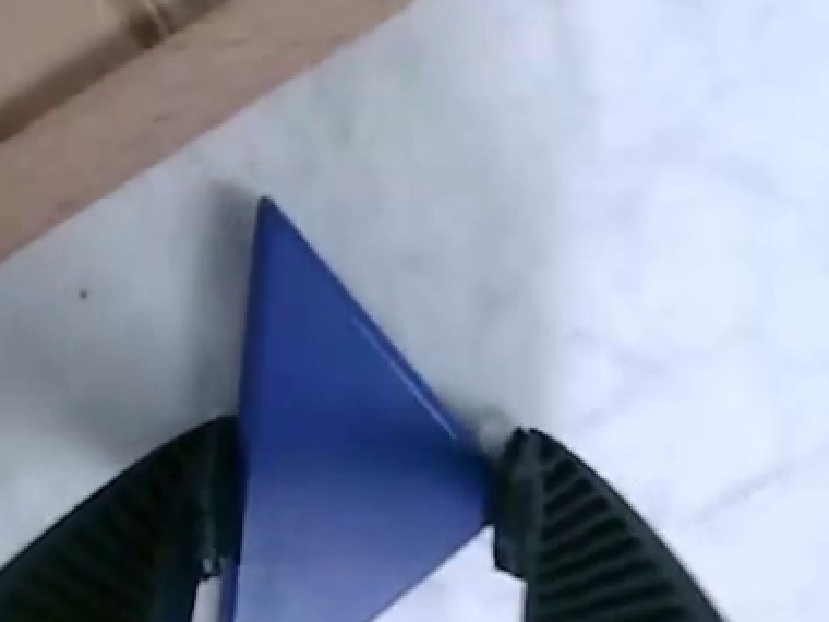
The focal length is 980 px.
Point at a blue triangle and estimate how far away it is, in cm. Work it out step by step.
Pixel: (365, 483)
Edge pixels: (244, 468), (487, 489)
Apparent size = √((487 - 244)² + (489 - 468)²) = 244 px
Real size ≈ 2.9 cm
Depth = focal length × real size / apparent size = 980 × 2.9 / 244 = 11.6 cm
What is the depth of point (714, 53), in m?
0.11
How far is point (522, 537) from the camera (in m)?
0.11
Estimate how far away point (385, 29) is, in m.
0.11
